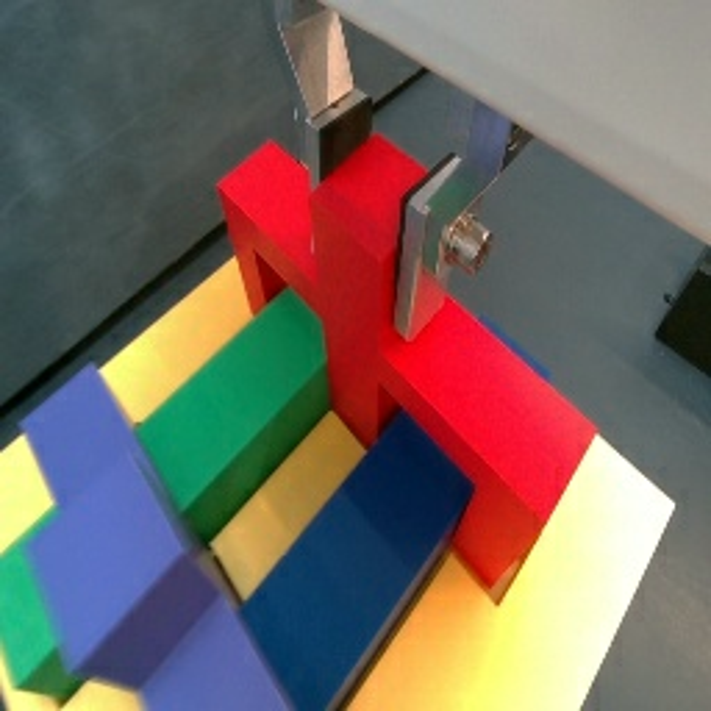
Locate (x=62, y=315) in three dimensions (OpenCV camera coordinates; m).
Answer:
(-0.191, -0.022, 0.290)

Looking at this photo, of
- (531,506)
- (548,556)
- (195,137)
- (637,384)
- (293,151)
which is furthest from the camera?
(293,151)

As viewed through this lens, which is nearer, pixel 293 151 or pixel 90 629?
pixel 90 629

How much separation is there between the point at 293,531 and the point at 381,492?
46 millimetres

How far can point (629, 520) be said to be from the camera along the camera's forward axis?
0.596 feet

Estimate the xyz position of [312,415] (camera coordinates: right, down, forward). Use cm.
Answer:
(-1.6, 2.0, 20.4)

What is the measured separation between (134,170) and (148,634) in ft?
0.88

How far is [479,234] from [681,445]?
22.7 cm

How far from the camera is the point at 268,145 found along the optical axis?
19.0cm

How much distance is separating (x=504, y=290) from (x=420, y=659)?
0.690ft

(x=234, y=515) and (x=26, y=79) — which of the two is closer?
(x=234, y=515)

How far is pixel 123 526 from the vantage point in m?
0.11

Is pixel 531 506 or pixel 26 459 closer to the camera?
pixel 531 506

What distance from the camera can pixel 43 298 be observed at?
28.4 centimetres

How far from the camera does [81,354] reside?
0.30m

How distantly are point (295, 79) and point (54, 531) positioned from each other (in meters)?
0.11

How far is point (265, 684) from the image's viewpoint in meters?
0.12

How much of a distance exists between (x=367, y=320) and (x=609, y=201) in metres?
0.30

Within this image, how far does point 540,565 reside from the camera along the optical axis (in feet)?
0.58

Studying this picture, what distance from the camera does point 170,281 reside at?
0.33 metres

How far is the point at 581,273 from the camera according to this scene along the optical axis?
31.6 centimetres

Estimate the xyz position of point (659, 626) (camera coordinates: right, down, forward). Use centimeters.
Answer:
(15.4, 9.9, 21.3)

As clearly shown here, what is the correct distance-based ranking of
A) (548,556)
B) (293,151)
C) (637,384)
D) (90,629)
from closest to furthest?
(90,629), (548,556), (637,384), (293,151)
